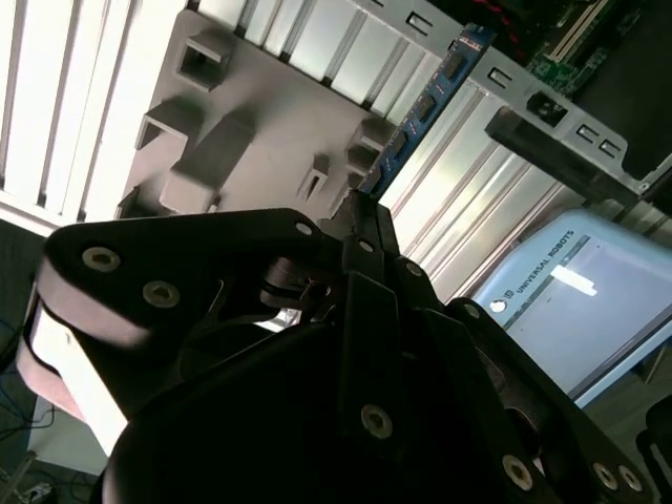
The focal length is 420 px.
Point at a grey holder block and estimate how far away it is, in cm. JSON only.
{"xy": [206, 53], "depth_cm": 29.9}
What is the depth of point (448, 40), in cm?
17.7
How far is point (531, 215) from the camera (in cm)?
41.3
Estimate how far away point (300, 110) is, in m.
0.358
